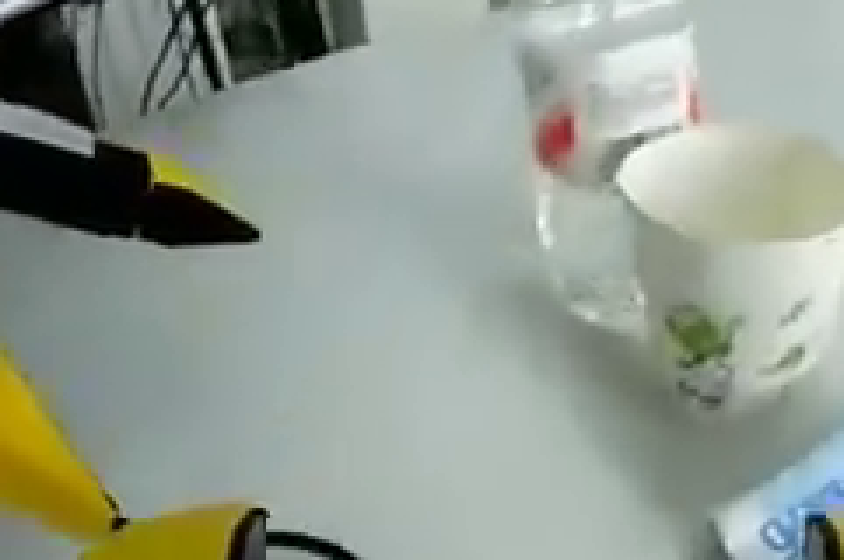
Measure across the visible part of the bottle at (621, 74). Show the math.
Actual size ≈ 5.4 cm
Edge pixels: (528, 85), (695, 66)
Apparent size = √((695 − 528)² + (85 − 66)²) = 168 px
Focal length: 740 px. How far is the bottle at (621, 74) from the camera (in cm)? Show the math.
Distance = focal length × actual size / apparent size = 740 × 5.4 / 168 = 23.8 cm
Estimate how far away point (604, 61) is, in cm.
22.2
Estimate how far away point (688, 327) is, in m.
0.20
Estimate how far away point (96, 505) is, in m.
0.11
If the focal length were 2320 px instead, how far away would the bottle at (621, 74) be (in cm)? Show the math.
Distance = focal length × actual size / apparent size = 2320 × 5.4 / 168 = 74.6 cm
